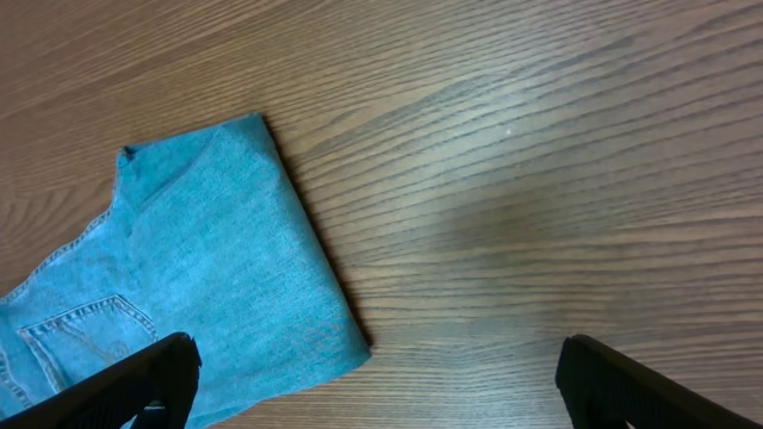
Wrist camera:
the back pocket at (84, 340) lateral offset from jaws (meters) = 0.303 to the left
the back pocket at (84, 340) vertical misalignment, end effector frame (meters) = 0.211 down
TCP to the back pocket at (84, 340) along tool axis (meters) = 0.229
